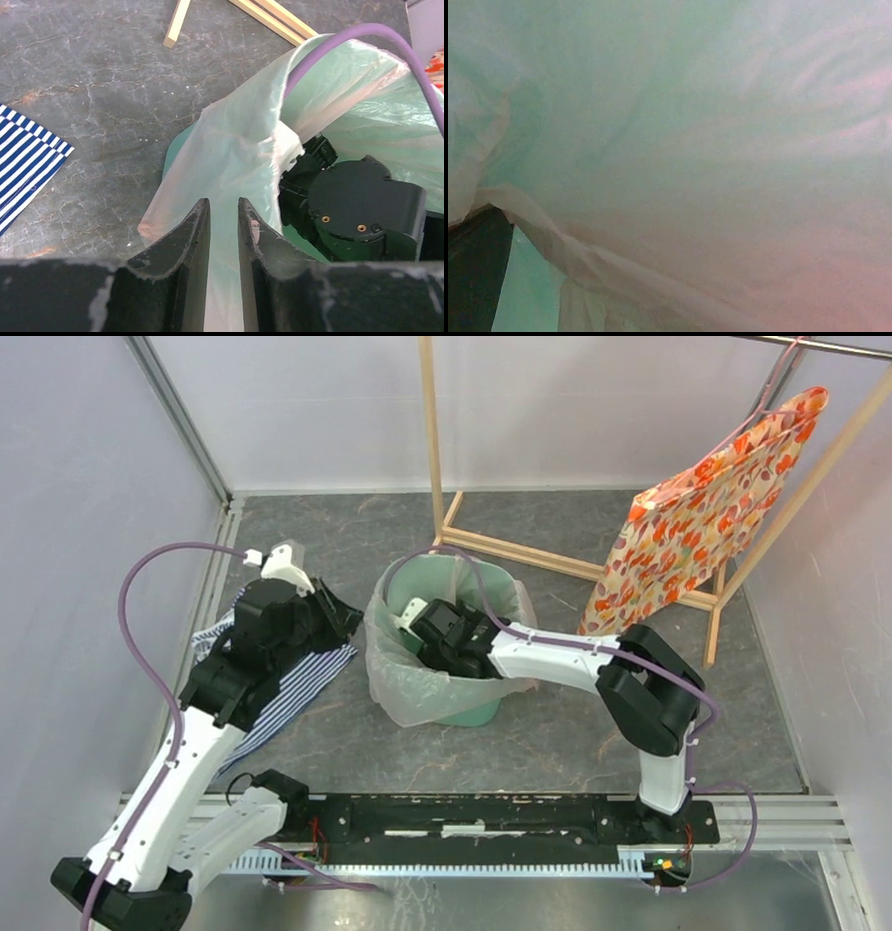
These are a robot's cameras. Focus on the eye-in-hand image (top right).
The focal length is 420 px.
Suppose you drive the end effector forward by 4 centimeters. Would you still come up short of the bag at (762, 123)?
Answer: no
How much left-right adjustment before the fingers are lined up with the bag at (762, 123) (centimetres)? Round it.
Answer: 5 to the right
